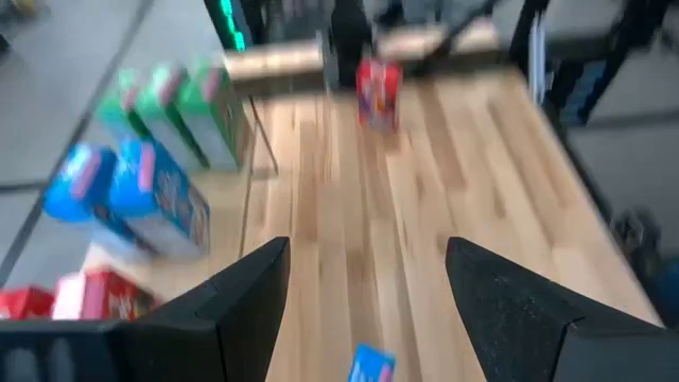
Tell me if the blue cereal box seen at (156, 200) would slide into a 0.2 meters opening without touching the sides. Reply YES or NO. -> YES
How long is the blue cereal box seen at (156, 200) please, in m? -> About 0.136 meters
